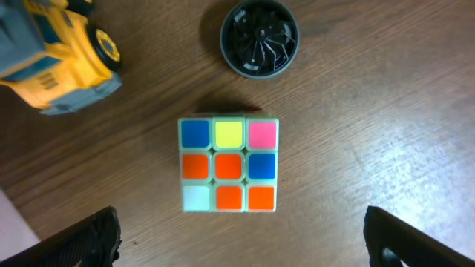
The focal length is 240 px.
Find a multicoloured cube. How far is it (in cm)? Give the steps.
Location: (228, 144)
Opposite edges: (179, 163), (277, 163)
Apparent span = 277 - 179 = 98 px
Physical span ≈ 5.5 cm
Depth = focal length · physical span / apparent span = 240 · 5.5 / 98 = 13.5 cm
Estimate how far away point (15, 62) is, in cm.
11.9
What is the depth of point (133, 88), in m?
0.19
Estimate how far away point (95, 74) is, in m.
0.15
